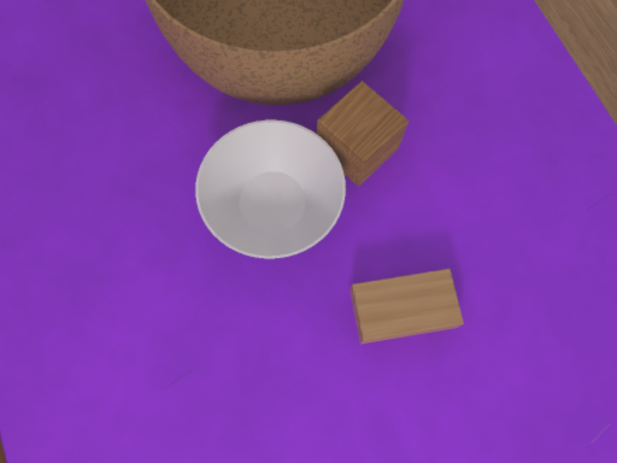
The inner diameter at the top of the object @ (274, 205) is 0.108 meters.
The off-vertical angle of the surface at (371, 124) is 90°.
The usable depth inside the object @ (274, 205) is 0.031 meters.
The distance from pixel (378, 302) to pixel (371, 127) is 0.130 meters.
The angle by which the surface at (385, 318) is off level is 0°.
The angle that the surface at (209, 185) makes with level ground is 50°.
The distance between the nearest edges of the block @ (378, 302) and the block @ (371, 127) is 0.083 meters.
